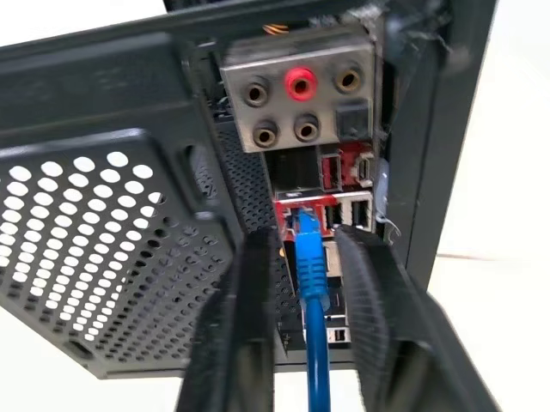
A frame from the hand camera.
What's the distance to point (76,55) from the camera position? 2.9 inches.
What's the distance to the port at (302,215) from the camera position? 4.2 inches.
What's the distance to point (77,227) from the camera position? 4.4 inches.
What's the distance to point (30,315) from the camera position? 5.8 inches.
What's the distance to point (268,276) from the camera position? 2.9 inches.
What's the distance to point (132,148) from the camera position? 3.6 inches.
